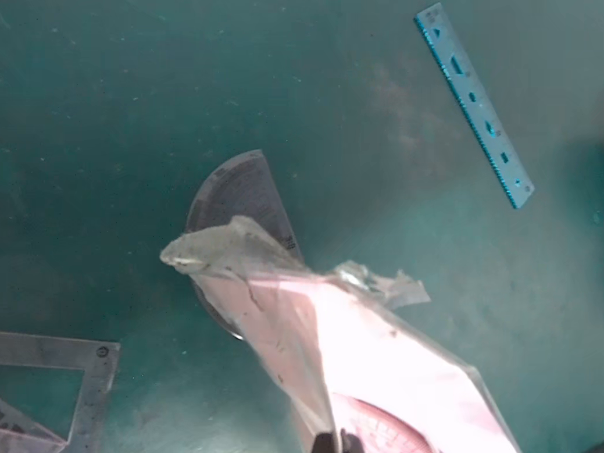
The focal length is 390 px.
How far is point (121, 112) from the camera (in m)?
0.176
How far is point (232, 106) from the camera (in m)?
0.203
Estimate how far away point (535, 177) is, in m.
0.324
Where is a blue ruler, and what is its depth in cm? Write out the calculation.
Position in the image: (433, 21)
Endpoints: (426, 8), (524, 202)
Apparent size = √((524 - 426)² + (202 - 8)²) = 217 px
Real size ≈ 15.7 cm
Depth = focal length · real size / apparent size = 390 · 15.7 / 217 = 28.2 cm
